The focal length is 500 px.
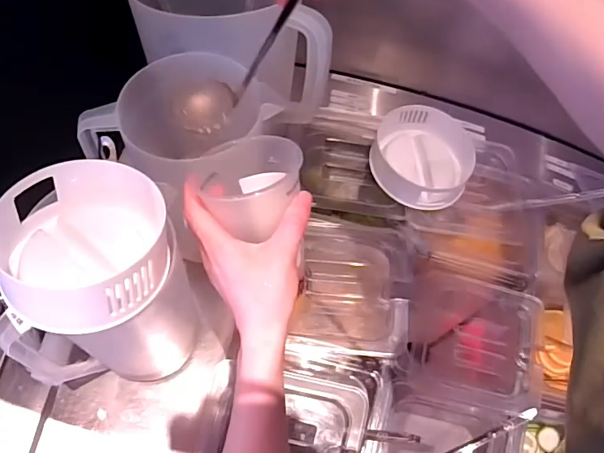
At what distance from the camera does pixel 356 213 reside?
2.340 ft

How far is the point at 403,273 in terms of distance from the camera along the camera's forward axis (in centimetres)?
59.0

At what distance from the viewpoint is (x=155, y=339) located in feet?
1.60

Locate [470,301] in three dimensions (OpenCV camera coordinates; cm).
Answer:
(21.7, 8.6, 61.2)

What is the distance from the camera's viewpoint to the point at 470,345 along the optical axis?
582mm

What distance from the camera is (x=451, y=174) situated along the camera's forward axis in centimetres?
63.9

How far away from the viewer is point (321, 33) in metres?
0.47

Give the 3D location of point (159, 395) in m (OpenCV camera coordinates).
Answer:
(-0.159, 0.189, 0.525)

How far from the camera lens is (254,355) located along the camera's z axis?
0.34 m

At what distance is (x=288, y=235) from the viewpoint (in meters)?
0.36

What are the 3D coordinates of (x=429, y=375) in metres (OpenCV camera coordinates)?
(0.152, 0.163, 0.550)

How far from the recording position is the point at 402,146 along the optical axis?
0.64m
